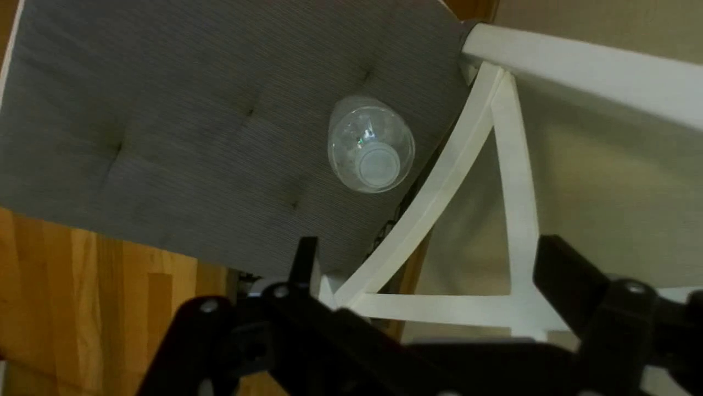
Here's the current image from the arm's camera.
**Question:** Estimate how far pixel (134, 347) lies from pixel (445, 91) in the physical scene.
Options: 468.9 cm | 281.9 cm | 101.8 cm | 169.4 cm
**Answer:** 101.8 cm

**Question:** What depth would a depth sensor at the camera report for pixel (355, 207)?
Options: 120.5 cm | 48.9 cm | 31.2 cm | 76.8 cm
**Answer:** 48.9 cm

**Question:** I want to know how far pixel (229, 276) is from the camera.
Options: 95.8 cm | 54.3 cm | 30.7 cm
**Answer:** 95.8 cm

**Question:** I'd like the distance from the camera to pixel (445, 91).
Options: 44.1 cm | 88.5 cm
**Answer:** 44.1 cm

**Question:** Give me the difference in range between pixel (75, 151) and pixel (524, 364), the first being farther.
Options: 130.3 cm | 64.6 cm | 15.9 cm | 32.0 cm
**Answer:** 32.0 cm

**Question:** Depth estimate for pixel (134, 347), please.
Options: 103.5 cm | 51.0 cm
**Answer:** 103.5 cm

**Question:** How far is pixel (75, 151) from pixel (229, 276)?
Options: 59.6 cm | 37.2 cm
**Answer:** 59.6 cm

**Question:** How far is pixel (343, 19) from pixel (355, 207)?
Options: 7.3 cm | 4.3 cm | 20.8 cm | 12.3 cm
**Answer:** 20.8 cm

